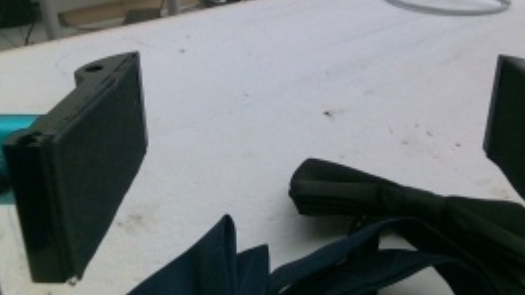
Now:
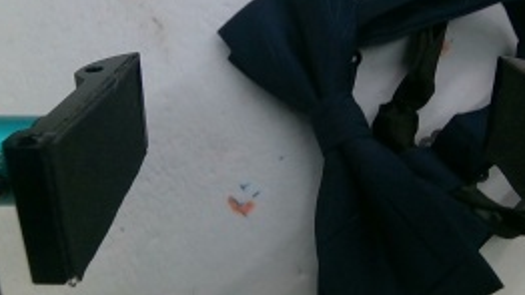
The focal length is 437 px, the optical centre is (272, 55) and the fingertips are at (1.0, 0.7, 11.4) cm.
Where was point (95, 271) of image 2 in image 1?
out of view
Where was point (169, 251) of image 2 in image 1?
out of view
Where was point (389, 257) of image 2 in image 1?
out of view
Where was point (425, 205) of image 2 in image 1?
out of view
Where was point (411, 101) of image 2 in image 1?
out of view
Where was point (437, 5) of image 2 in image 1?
[365, 273]
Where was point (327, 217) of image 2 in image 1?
out of view
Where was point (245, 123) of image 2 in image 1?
out of view
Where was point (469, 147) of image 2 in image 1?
out of view
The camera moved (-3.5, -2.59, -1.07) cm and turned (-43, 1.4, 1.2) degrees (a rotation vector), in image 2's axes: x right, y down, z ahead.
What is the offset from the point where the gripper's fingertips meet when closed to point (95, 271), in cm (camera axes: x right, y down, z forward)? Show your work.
Same point in image 1: out of view, so can't triangulate
Depth by eye ≈ 14.3 cm
Right of the camera = (x - centre x) * depth / focal length = (95 - 272) * 14.3 / 437 = -5.8 cm
Down from the camera = (y - centre y) * depth / focal length = (271 - 55) * 14.3 / 437 = 7.1 cm
From the fingertips = (right, down, depth) - fingertips = (-5.8, 7.1, 14.3) - (1.0, 0.7, 11.4) = (-6.8, 6.4, 2.9) cm
Between the fingers? no
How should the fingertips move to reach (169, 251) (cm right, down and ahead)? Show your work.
Same point in image 1: out of view, so can't triangulate
Depth by eye ≈ 14.5 cm
Right of the camera = (x - centre x) * depth / focal length = (169 - 272) * 14.5 / 437 = -3.4 cm
Down from the camera = (y - centre y) * depth / focal length = (251 - 55) * 14.5 / 437 = 6.5 cm
From the fingertips = (right, down, depth) - fingertips = (-3.4, 6.5, 14.5) - (1.0, 0.7, 11.4) = (-4.4, 5.8, 3.1) cm
Between the fingers? no
